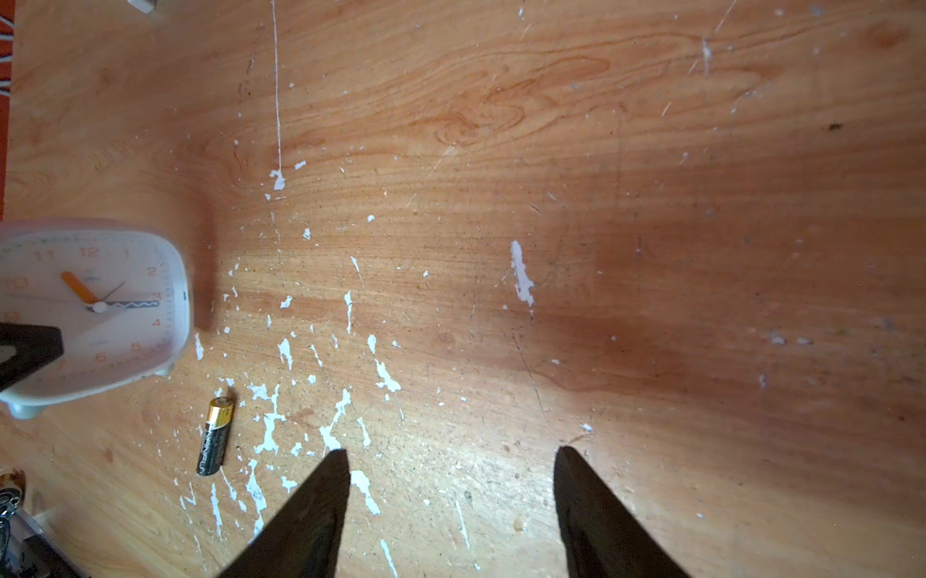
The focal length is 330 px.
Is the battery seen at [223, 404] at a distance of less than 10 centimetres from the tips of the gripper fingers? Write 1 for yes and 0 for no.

0

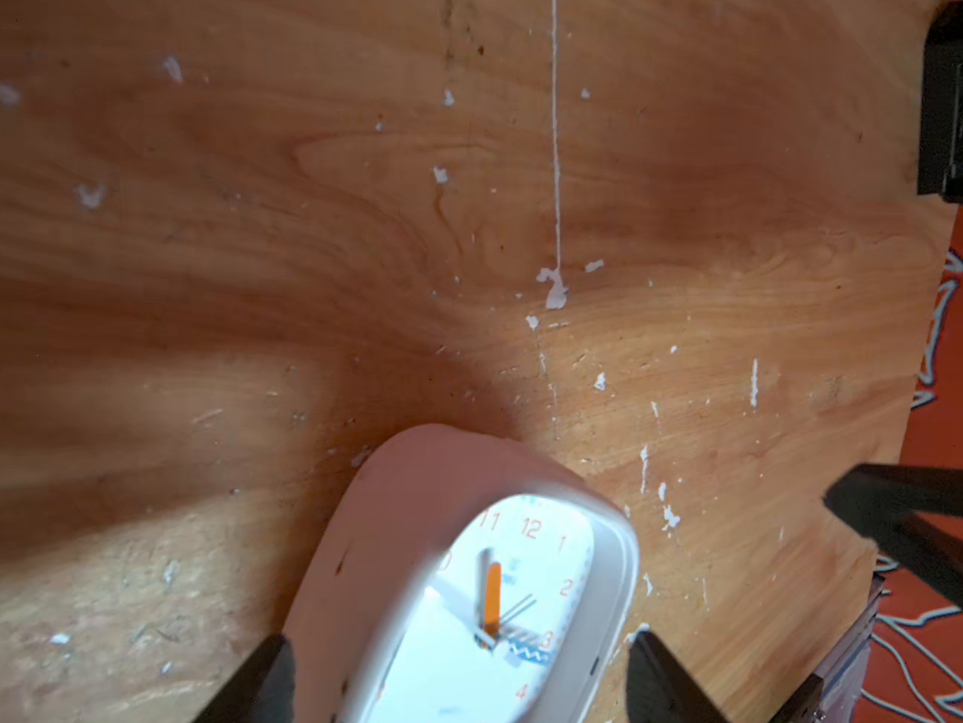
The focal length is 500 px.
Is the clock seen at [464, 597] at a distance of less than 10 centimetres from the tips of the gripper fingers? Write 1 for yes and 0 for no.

1

